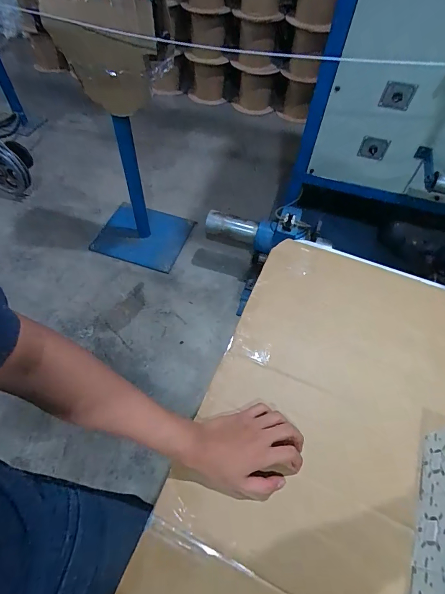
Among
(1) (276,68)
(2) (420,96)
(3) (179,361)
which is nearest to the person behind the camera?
(2) (420,96)

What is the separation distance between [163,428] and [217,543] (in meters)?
0.171

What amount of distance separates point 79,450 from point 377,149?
4.968 feet

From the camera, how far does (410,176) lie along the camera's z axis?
4.002 feet

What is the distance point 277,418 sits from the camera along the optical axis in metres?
0.512

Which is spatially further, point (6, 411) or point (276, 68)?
point (276, 68)

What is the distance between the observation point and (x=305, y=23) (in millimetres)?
1951

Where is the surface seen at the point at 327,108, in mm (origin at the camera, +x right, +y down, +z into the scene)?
(381, -682, 1154)

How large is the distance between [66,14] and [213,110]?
178.8cm

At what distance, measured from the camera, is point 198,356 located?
1.378m

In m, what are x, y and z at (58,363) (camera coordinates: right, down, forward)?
(-0.194, 0.078, 0.389)

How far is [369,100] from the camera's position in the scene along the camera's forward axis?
1077 millimetres

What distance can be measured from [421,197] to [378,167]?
22.3cm

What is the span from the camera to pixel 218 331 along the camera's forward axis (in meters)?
1.427

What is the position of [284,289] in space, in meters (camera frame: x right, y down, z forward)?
(0.130, -0.017, 0.695)

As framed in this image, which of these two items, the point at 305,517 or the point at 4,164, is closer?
the point at 305,517

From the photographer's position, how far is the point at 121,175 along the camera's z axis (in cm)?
190.6

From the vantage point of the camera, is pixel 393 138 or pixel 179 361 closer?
pixel 393 138

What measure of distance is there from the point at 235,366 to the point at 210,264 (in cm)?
106.5

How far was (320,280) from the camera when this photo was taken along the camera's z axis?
2.303 feet

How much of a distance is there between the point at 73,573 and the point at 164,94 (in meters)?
2.736

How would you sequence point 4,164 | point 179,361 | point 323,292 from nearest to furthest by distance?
1. point 323,292
2. point 179,361
3. point 4,164

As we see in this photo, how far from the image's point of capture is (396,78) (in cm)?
98.3
